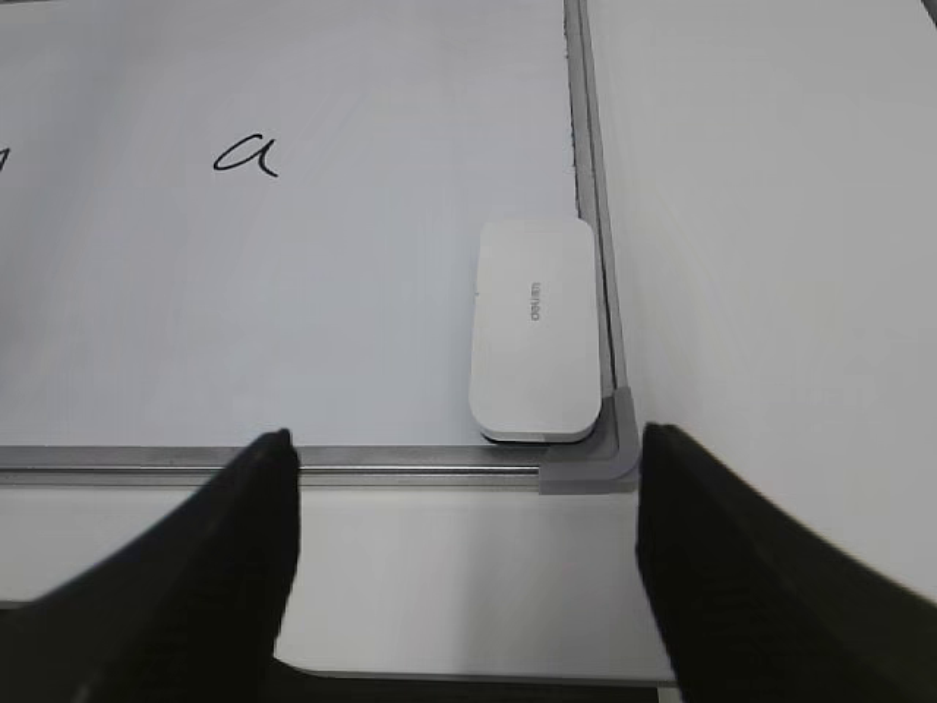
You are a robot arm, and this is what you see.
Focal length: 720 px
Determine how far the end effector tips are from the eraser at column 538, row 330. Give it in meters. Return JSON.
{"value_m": 0.227}
